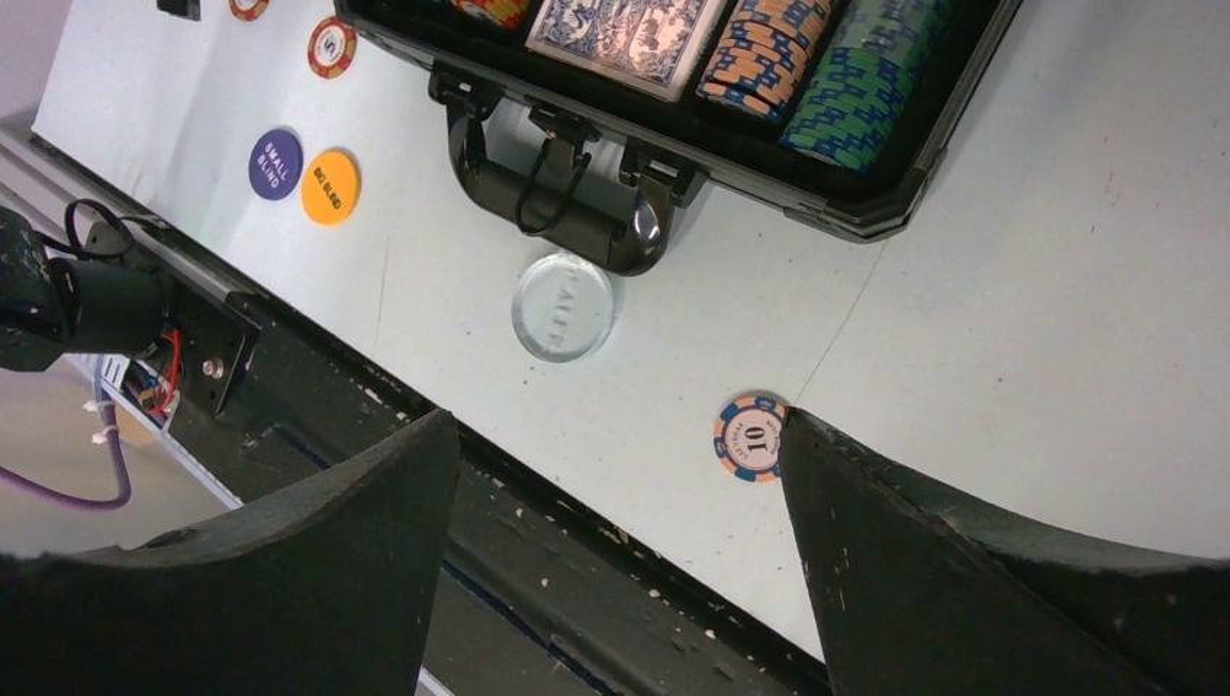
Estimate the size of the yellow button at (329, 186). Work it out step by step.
Physical size ≈ 4.8 cm
Edge pixels: (329, 151), (329, 225)
Size in the image = 225 - 151 = 74 px
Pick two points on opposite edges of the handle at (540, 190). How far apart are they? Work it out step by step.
Physical size ≈ 6.1 cm
Edge pixels: (524, 232), (570, 116)
Size in the image = √((570 - 524)² + (232 - 116)²) = 125 px
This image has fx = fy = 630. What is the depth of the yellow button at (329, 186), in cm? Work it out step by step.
Depth = focal length · physical size / size in the image = 630 · 4.8 / 74 = 40.9 cm
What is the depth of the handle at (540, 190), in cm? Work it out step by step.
Depth = focal length · physical size / size in the image = 630 · 6.1 / 125 = 30.7 cm
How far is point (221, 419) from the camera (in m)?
0.425
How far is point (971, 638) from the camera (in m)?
0.068
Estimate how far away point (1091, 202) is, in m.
0.244
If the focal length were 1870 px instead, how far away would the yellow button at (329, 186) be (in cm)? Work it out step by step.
Depth = focal length · physical size / size in the image = 1870 · 4.8 / 74 = 121.3 cm
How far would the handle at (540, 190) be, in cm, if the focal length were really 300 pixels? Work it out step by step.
Depth = focal length · physical size / size in the image = 300 · 6.1 / 125 = 14.6 cm
